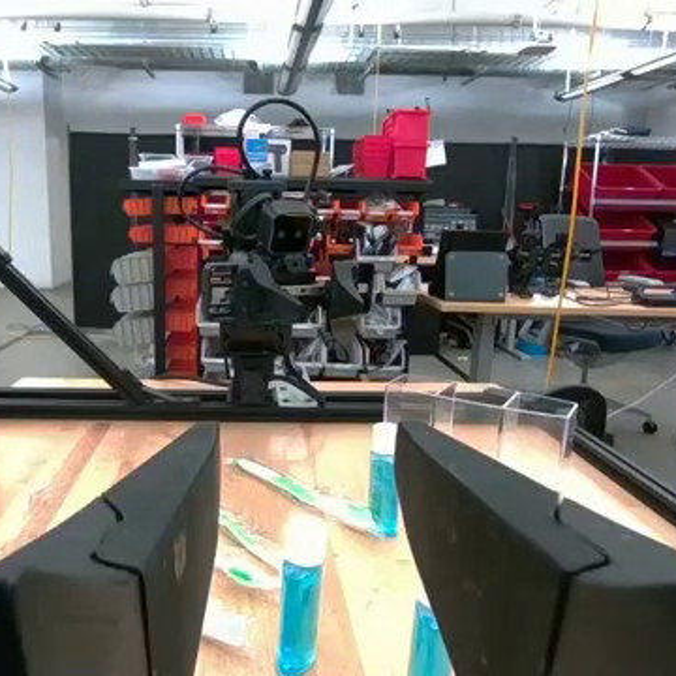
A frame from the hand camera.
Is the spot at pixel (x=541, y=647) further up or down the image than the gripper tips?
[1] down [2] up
[1] down
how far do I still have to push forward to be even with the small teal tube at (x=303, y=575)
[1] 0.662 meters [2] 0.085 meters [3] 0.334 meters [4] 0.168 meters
[4] 0.168 meters
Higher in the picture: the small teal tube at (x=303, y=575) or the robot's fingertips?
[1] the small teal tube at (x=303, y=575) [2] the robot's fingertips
[2] the robot's fingertips
